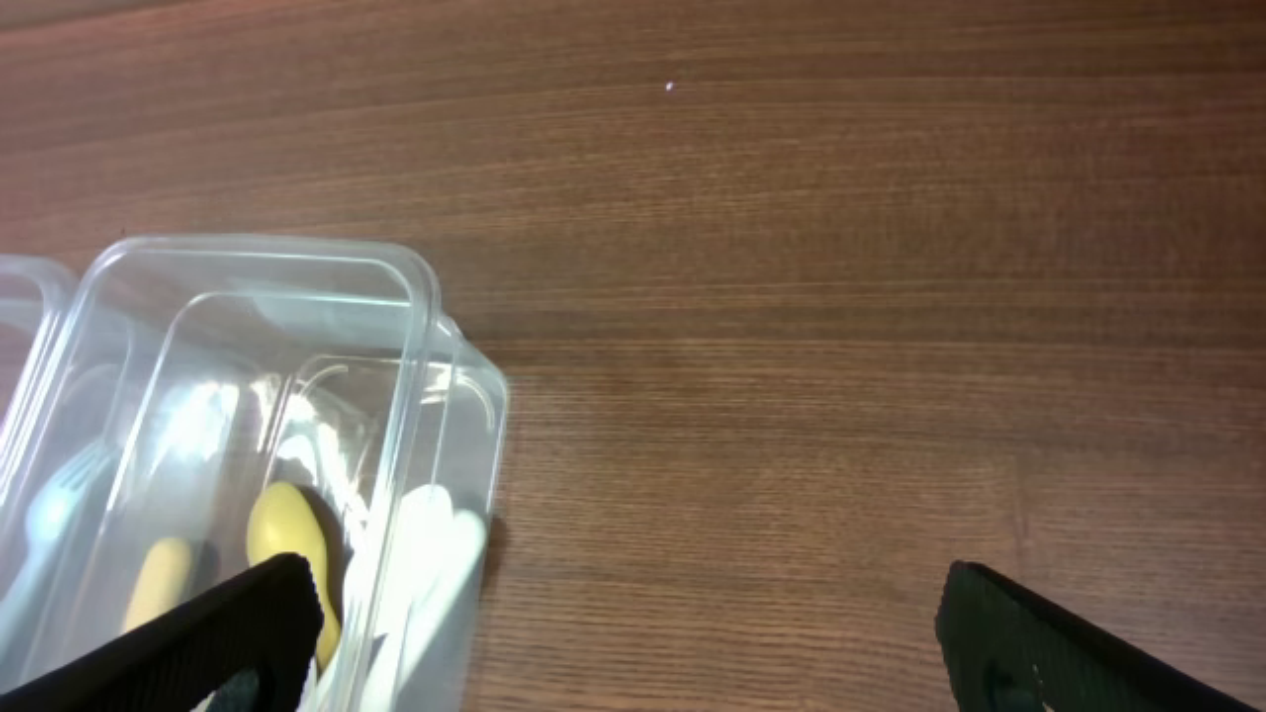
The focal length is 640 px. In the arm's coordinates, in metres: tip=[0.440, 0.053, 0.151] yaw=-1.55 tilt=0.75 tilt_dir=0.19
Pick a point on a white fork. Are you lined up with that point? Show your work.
White fork: at (60, 497)
Spot straight below the gripper: (691, 569)
Offset right in the image ≈ -0.290 m
Offset up in the image ≈ 0.029 m
Image right, in the arm's axes = (cos(yaw), sin(yaw)) = (cos(-1.55), sin(-1.55)) = (0.021, -1.000)
Image up, in the arm's axes = (-sin(yaw), cos(yaw)) = (1.000, 0.021)
Move = offset right × image right + offset up × image up = -0.290 × (0.021, -1.000) + 0.029 × (1.000, 0.021) = (0.023, 0.291) m
New position = tip + move = (0.440, 0.053) + (0.023, 0.291) = (0.463, 0.344) m
Length of the move = √(0.023² + 0.291²) = 0.292 m
Lined up (within 0.02 m)? 0.292 ≥ 0.02, so no
